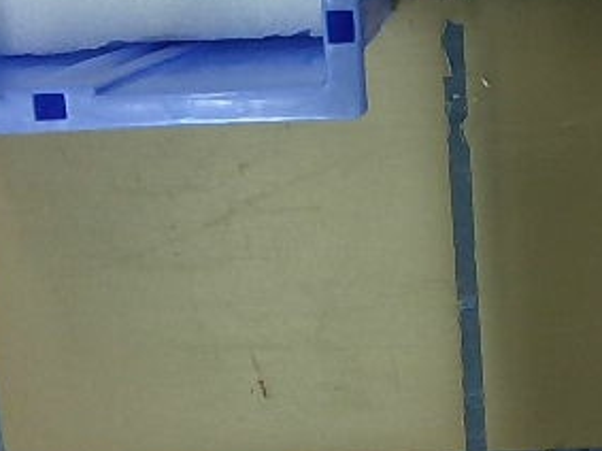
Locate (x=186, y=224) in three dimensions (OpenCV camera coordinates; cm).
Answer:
(-5.4, -0.1, 48.0)

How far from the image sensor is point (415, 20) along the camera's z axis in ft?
1.432

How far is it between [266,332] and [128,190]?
0.095 metres

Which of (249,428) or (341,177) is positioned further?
(249,428)

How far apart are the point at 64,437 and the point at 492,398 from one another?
0.703 feet

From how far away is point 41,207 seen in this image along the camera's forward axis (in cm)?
48.9

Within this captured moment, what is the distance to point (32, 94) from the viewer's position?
328 mm

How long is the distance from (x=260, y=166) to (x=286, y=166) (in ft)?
0.039

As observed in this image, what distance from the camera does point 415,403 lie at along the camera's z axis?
0.489 metres

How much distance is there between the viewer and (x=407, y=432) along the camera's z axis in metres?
0.494

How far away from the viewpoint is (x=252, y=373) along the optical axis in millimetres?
497

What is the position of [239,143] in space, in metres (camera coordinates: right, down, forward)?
(-0.028, -0.038, 0.465)

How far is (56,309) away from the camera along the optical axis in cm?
50.3

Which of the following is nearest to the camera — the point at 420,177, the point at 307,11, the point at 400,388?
the point at 307,11

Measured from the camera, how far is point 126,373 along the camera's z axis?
50.7 cm

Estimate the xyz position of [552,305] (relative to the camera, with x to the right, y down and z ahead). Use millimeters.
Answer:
(119, 38, 465)

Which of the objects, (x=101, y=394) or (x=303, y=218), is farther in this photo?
(x=101, y=394)

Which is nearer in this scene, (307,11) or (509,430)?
(307,11)

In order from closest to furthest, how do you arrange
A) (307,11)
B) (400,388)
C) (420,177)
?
(307,11), (420,177), (400,388)

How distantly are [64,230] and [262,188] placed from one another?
98 mm

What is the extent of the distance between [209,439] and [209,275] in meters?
0.085

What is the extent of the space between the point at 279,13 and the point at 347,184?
0.300ft

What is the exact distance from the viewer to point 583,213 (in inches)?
17.71
